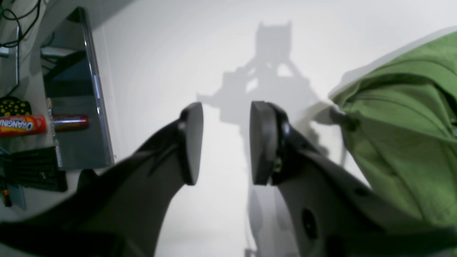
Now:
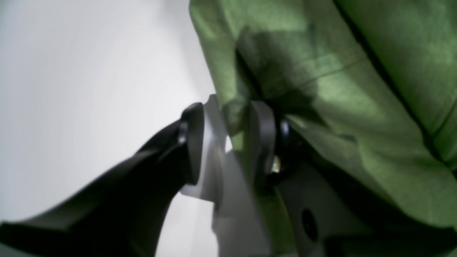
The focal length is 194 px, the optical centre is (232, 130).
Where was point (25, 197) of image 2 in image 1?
[253, 218]
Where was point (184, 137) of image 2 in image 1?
on the gripper
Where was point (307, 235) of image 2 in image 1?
on the gripper
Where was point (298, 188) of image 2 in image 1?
on the gripper
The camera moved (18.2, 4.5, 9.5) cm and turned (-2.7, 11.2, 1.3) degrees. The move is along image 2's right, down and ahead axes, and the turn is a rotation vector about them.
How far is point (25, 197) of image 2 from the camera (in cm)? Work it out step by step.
Match in image 1: (253, 218)
Lens distortion: too large to triangulate
Estimated depth: about 18.7 cm
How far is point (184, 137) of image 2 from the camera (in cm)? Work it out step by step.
Match in image 1: it moves with the camera, so can't triangulate
Estimated depth: about 8.4 cm
